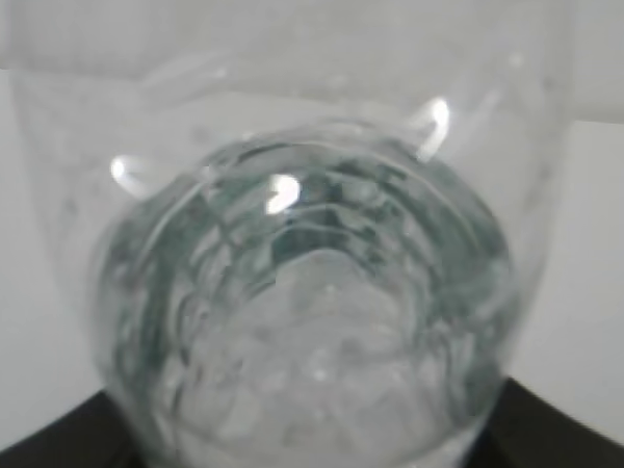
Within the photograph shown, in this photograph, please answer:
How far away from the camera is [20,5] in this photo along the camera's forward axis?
42.7cm

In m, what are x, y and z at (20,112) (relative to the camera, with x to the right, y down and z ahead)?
(-0.221, -0.092, 0.387)

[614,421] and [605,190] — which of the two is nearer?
[614,421]

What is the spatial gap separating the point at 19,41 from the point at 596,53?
0.45m

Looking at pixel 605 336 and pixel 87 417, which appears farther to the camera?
pixel 605 336

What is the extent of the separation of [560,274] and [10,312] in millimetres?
258

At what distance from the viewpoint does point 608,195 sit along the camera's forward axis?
294 millimetres

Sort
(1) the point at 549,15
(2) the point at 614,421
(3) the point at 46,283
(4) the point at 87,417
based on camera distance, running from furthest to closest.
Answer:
(1) the point at 549,15
(3) the point at 46,283
(2) the point at 614,421
(4) the point at 87,417

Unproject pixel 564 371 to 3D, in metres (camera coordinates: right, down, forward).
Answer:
(0.100, 0.054, 0.206)

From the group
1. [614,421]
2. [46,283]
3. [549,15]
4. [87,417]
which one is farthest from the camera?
[549,15]

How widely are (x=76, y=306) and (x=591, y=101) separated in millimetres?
359

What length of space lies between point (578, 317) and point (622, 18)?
0.22 metres

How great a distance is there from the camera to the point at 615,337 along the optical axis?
8.59 inches

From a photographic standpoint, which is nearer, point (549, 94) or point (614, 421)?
point (614, 421)

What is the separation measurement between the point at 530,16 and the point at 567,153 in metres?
0.10

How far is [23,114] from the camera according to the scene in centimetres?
38.3

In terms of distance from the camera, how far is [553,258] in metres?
0.26

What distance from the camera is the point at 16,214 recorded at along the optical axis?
11.53 inches

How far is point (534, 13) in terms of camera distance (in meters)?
0.35

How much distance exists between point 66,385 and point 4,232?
11.8 centimetres

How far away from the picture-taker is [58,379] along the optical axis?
0.21 metres

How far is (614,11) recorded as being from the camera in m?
0.32

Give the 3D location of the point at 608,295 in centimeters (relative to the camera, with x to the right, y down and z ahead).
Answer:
(13.5, 2.8, 23.6)
